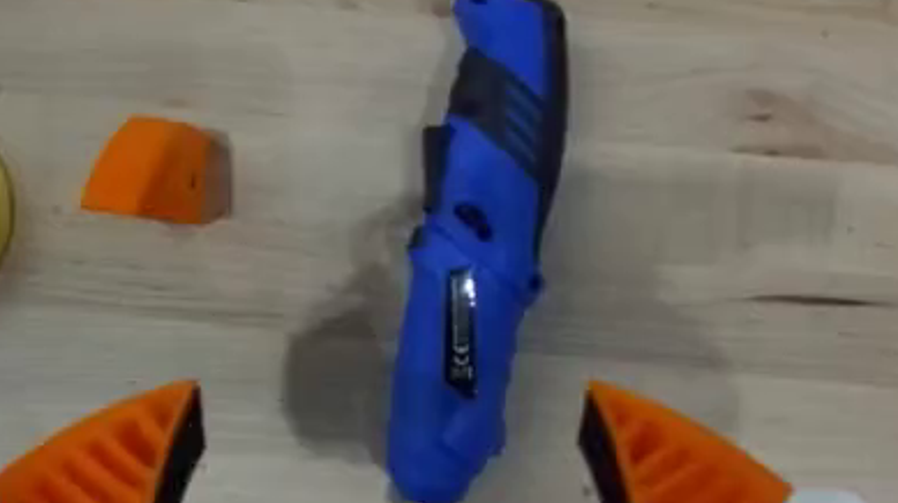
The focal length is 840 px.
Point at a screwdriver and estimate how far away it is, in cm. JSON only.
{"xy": [479, 248], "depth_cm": 32.4}
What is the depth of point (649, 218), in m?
0.361
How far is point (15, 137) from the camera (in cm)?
36.7
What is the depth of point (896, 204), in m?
0.356
